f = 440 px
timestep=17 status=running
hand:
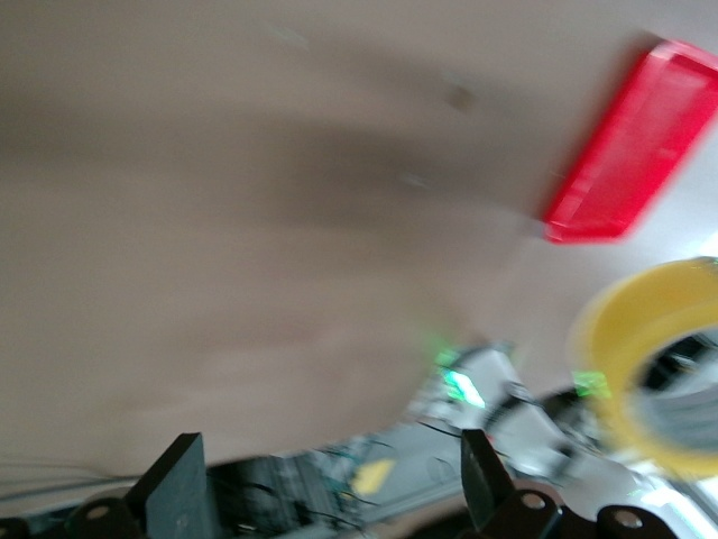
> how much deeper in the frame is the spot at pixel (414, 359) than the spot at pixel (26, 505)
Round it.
~23 cm
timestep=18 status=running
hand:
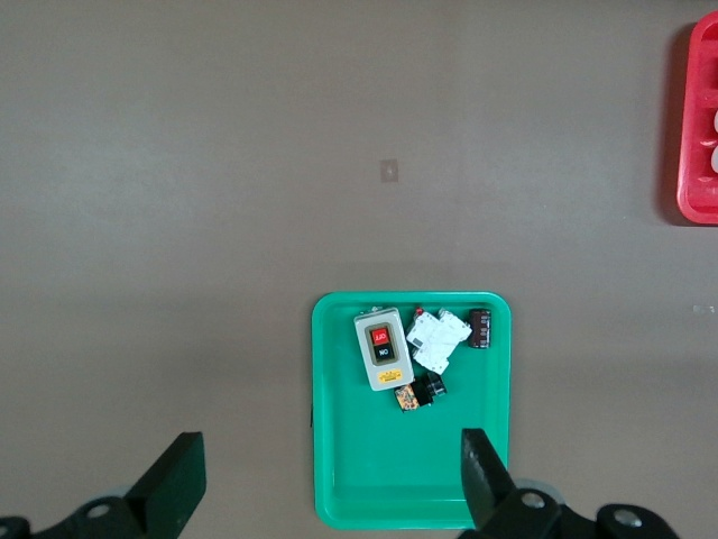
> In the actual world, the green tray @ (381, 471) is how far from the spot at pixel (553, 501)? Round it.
~56 cm
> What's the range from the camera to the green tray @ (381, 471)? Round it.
~62 cm
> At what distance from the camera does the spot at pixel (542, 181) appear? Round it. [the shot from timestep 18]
~58 cm
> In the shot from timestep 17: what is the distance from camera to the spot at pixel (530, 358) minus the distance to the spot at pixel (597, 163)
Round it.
~41 cm
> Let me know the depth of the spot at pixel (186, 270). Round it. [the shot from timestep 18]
~59 cm
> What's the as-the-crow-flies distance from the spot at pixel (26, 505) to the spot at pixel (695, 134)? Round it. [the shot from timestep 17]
~128 cm
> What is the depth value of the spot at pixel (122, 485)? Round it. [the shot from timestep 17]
~73 cm
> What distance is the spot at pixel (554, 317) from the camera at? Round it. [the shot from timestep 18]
~60 cm
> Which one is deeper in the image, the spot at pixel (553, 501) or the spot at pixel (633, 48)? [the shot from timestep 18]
the spot at pixel (633, 48)
